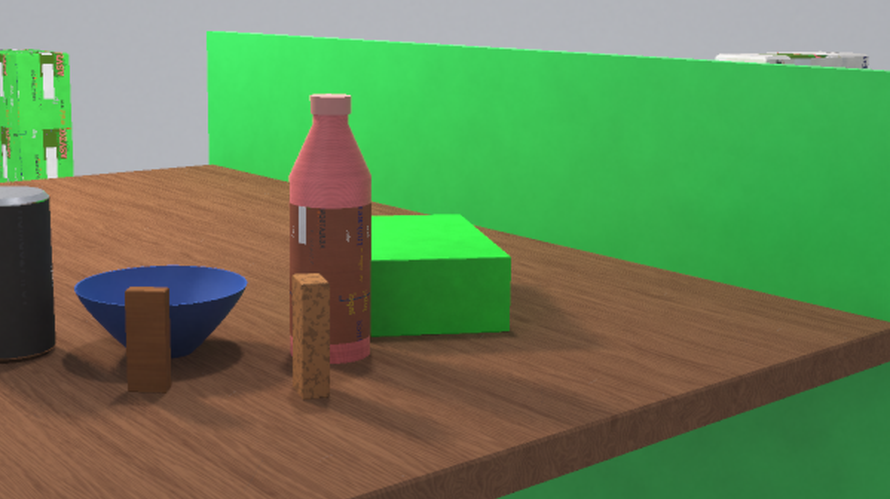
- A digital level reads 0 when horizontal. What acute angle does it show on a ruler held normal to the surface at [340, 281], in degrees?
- approx. 0°
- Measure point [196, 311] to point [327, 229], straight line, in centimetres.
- approx. 11 centimetres
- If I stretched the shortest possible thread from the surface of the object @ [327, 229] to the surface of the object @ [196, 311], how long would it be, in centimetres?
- approx. 3 centimetres
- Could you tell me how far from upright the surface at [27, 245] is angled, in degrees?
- approx. 0°
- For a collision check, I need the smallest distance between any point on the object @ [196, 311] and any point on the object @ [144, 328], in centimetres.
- approx. 2 centimetres
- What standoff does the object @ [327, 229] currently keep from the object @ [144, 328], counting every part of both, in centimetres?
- approx. 11 centimetres
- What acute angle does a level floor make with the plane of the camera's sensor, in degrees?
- approx. 78°
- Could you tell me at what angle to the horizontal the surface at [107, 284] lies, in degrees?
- approx. 60°
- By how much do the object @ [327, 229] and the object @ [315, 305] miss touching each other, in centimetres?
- approx. 5 centimetres
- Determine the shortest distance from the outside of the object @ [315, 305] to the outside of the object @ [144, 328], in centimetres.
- approx. 8 centimetres
